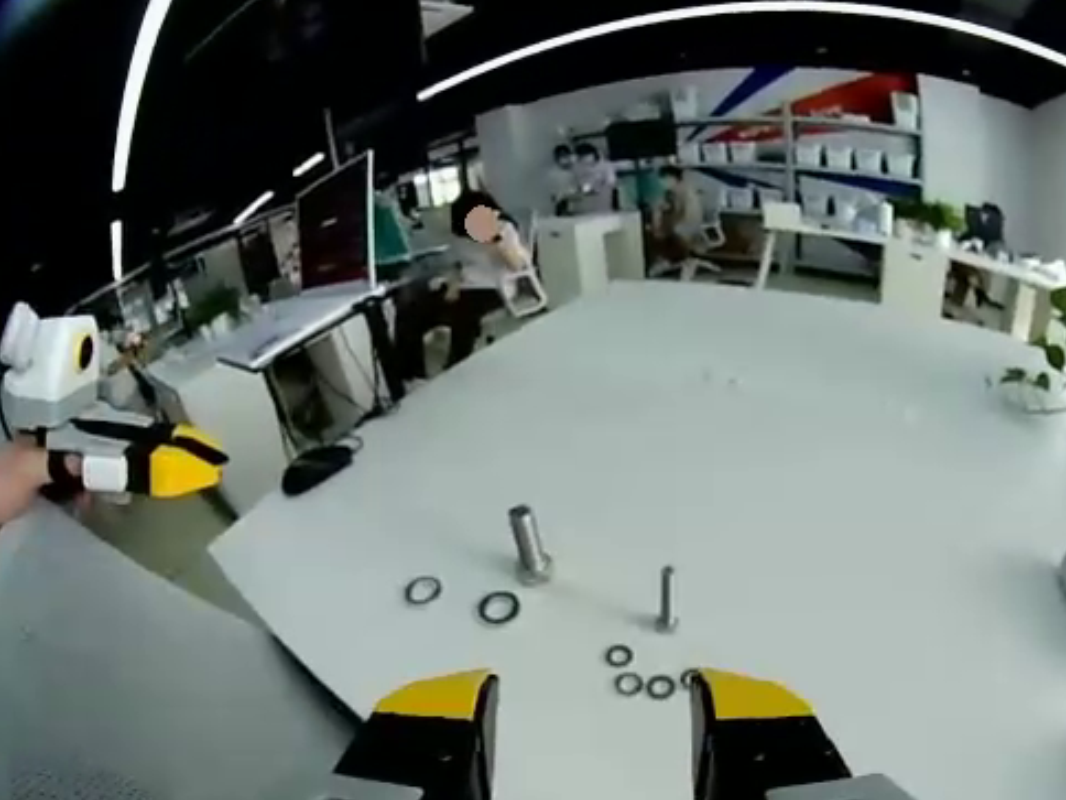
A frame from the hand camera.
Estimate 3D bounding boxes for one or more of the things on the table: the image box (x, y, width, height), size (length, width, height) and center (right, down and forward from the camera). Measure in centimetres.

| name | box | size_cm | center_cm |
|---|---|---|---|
| large metal bolt | [509, 505, 44, 81] | [2.4, 1.2, 6.6] | [-0.4, 11.4, 34.5] |

